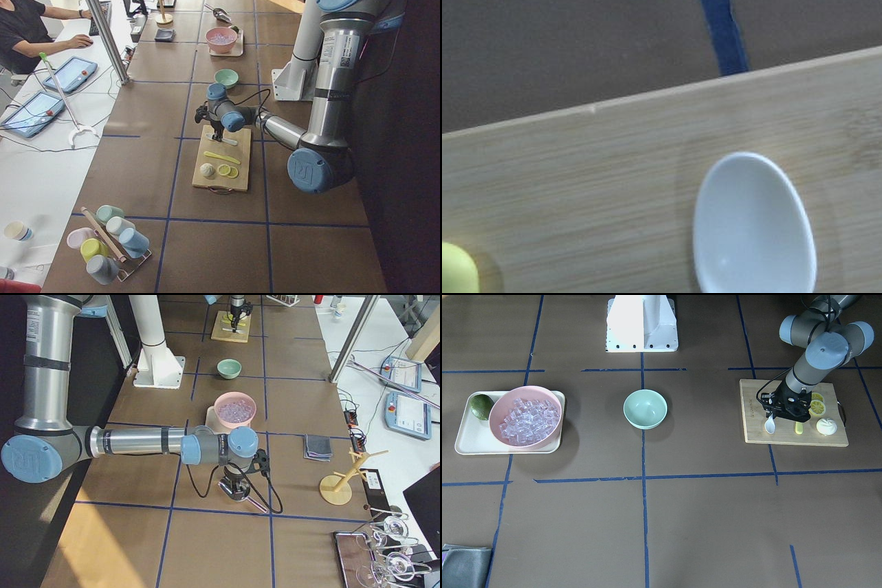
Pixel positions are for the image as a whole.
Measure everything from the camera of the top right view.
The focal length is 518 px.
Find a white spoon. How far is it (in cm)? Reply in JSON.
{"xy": [756, 255], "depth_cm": 14.6}
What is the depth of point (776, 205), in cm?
14.7
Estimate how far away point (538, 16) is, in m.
0.164
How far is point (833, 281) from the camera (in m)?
0.151
